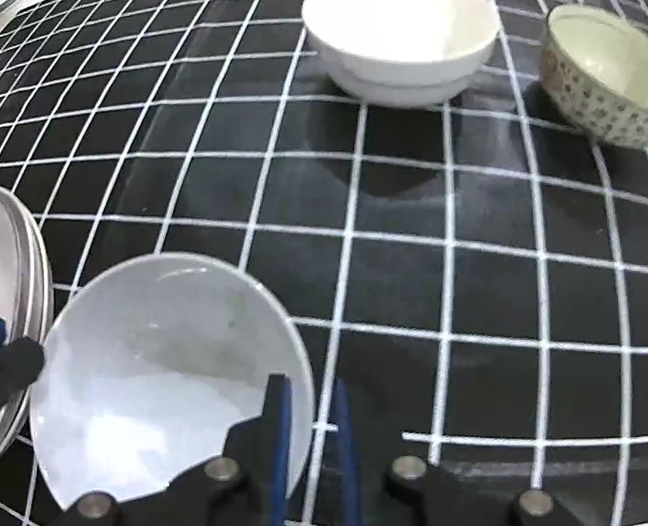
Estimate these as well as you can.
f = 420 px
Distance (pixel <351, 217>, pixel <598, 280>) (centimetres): 13.8
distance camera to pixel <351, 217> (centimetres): 21.3
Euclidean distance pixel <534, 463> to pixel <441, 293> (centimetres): 9.3
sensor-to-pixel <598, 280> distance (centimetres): 18.8
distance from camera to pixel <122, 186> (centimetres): 23.7
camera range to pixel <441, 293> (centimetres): 19.3
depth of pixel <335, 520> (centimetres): 15.5
